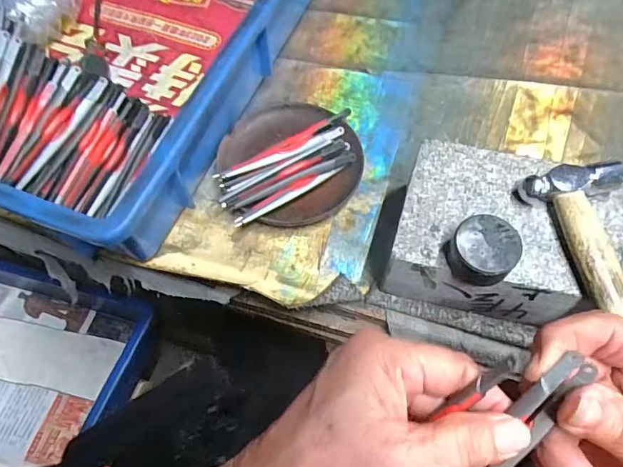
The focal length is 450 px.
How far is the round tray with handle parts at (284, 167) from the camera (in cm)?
36.3
